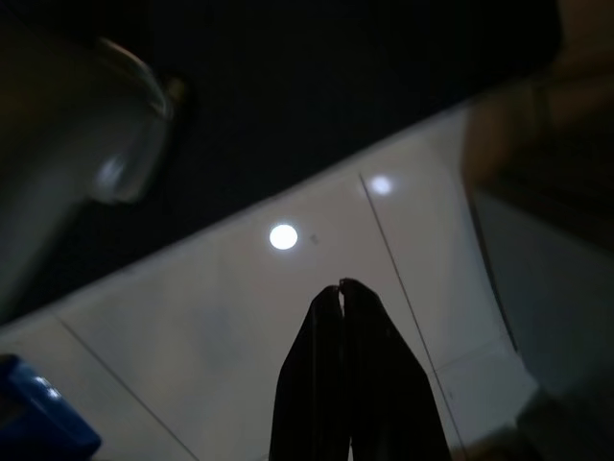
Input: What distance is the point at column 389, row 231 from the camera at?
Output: 78.4 centimetres.
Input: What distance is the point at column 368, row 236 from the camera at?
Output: 77.7 centimetres.
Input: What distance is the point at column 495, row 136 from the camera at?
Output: 81.4 centimetres.
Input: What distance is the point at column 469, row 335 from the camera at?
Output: 89.6 centimetres.
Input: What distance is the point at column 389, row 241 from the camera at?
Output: 78.9 centimetres.
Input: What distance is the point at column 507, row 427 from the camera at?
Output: 103.2 centimetres.
